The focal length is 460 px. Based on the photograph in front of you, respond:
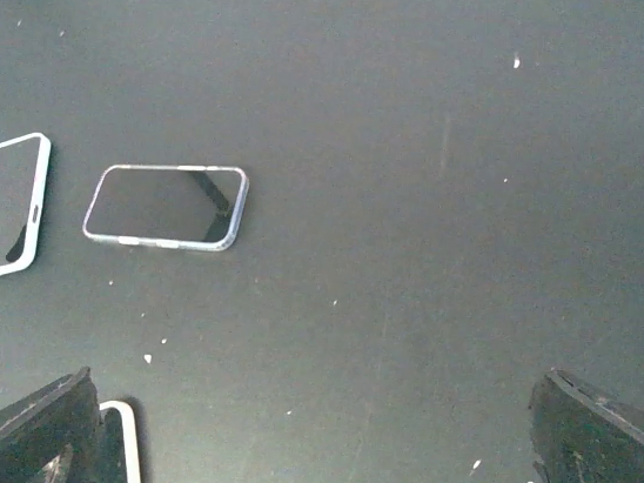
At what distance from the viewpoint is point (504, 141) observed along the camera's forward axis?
0.362m

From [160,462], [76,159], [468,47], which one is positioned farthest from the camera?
[76,159]

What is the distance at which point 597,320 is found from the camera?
300mm

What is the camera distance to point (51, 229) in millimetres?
427

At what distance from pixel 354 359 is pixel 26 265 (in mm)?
313

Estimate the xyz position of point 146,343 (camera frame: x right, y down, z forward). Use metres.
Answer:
(-0.140, 0.081, 0.360)

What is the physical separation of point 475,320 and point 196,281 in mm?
214

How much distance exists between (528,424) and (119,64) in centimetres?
51.4

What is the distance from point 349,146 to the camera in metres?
0.390

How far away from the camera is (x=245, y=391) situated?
1.080ft

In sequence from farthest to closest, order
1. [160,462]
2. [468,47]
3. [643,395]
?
[468,47] → [160,462] → [643,395]

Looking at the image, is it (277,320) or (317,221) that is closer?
(277,320)

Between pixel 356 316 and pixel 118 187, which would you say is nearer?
pixel 356 316

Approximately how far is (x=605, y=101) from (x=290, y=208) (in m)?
0.256

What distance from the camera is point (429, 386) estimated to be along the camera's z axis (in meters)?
0.305

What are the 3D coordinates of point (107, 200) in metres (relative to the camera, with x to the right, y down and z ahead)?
(-0.198, -0.038, 0.414)

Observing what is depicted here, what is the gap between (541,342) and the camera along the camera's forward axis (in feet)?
0.990

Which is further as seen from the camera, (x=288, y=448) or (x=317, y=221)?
(x=317, y=221)

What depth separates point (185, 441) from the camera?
12.78 inches

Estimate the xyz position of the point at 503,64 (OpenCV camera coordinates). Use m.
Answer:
(0.152, -0.149, 0.390)

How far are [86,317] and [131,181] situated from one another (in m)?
0.128

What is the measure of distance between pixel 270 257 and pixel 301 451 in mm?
143

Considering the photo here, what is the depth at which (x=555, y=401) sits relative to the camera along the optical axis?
0.288ft
